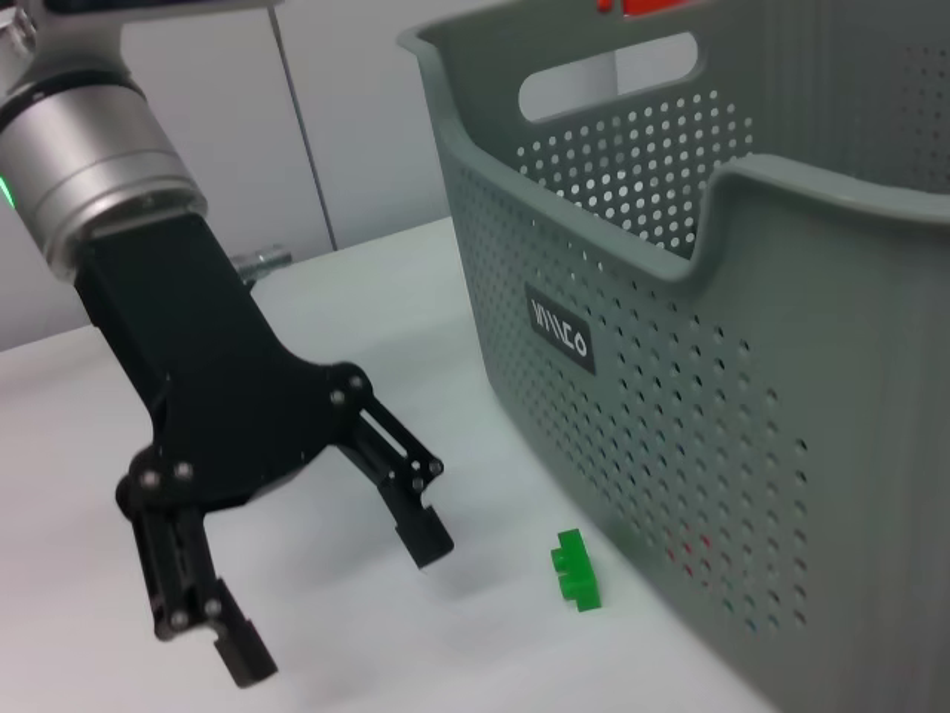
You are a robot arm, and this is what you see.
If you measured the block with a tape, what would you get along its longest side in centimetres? 3.3
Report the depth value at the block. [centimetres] 35.4
